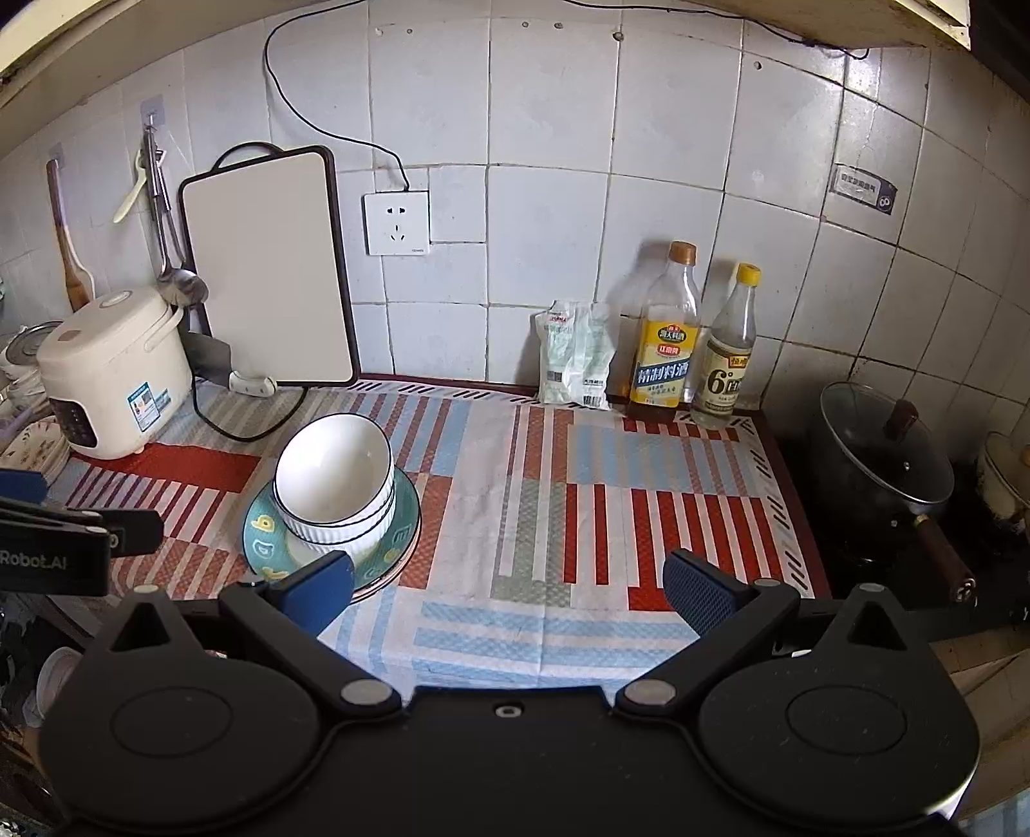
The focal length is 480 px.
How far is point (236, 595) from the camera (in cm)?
8.0
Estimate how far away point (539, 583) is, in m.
0.479
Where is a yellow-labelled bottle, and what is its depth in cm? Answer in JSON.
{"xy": [663, 353], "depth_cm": 59.9}
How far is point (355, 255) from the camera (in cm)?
61.8
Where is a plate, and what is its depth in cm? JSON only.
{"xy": [273, 556], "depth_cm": 45.9}
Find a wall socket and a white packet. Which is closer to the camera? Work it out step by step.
Wall socket: at (394, 216), depth ~ 57.3 cm
White packet: at (577, 341), depth ~ 65.4 cm
Comparison: 57.3 < 65.4
Closer: wall socket
